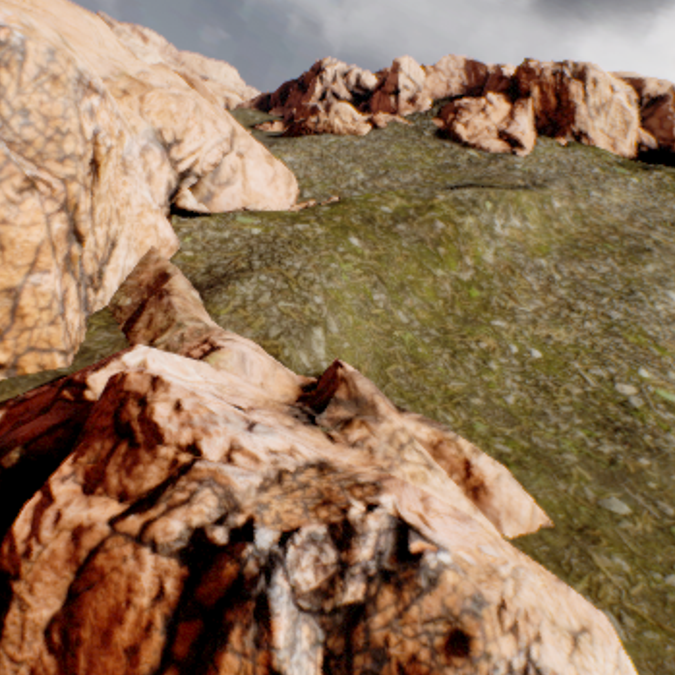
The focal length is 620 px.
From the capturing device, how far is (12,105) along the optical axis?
24101 millimetres

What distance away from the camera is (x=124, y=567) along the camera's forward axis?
47.9ft

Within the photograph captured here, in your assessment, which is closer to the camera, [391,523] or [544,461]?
[391,523]

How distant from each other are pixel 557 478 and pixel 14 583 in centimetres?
2415

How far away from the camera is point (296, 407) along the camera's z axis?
90.5ft

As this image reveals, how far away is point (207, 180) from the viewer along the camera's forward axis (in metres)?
45.6

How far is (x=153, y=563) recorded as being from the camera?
47.6 ft

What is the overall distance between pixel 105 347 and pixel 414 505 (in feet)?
64.3

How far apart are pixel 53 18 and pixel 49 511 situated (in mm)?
35442

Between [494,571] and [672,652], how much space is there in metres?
10.9

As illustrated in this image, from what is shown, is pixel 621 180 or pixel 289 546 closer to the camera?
pixel 289 546

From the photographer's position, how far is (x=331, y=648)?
14.0 meters

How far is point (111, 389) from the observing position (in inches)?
743

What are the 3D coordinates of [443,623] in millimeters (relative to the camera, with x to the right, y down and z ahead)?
(2194, 6074, 13644)

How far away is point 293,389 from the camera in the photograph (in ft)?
97.3

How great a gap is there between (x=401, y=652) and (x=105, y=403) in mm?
11040

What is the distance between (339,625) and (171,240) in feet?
97.4

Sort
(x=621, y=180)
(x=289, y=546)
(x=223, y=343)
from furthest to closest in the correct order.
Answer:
(x=621, y=180) > (x=223, y=343) > (x=289, y=546)

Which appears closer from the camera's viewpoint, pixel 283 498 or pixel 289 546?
pixel 289 546

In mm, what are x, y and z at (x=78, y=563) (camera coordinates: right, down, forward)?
(-6421, 5542, 14925)

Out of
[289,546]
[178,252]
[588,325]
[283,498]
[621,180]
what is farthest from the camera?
[621,180]

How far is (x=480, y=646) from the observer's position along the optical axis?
13.3m

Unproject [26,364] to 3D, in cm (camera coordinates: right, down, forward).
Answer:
(-1399, 118, 2665)
